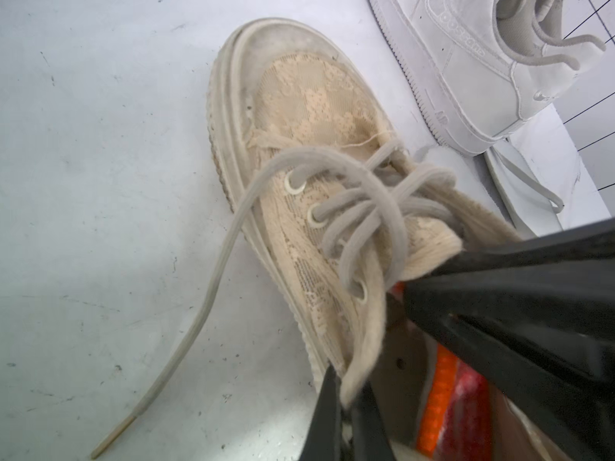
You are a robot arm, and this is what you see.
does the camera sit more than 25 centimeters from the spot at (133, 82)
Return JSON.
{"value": false}
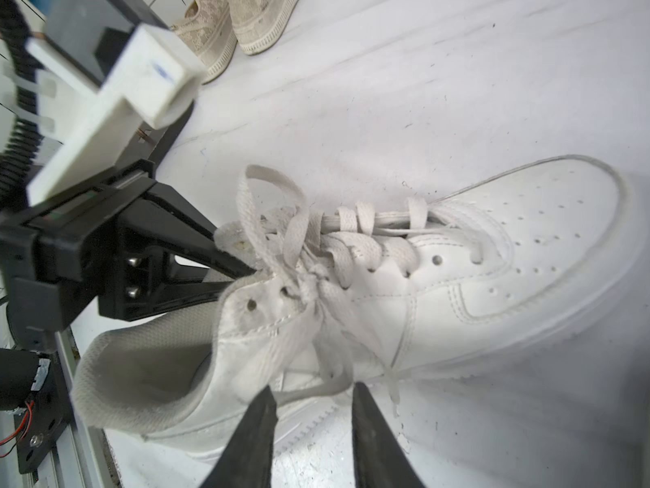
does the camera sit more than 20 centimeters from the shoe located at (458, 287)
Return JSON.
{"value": false}
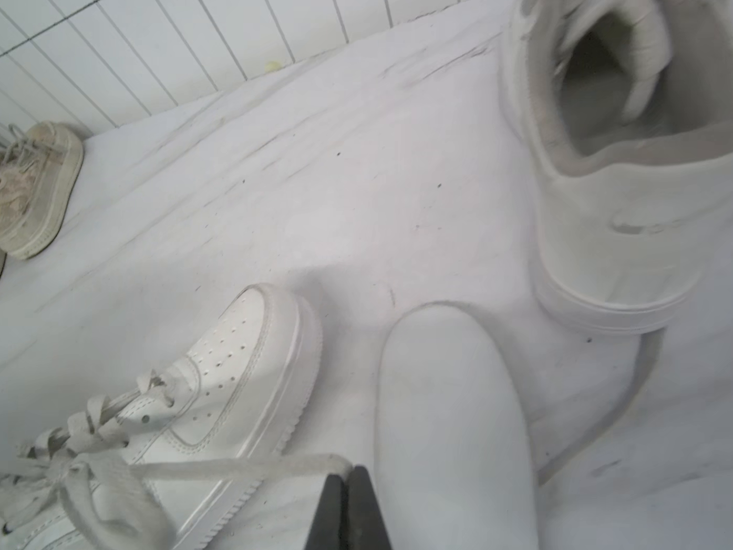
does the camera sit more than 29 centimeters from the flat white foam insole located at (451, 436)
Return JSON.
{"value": false}
